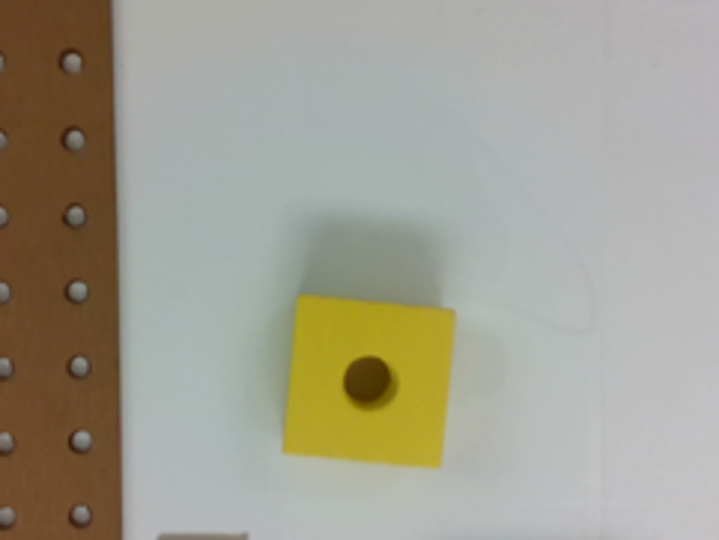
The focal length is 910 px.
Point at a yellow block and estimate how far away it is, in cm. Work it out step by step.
Position in the image: (371, 377)
Endpoints: (362, 460), (377, 303)
Size in pixels = sqrt((377 - 362)^2 + (460 - 303)^2) = 158 px
Actual size ≈ 4.8 cm
Distance = focal length * actual size / size in pixels = 910 * 4.8 / 158 = 27.6 cm
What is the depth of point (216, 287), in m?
0.30
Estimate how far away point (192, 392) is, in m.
0.30
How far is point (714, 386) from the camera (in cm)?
30.2
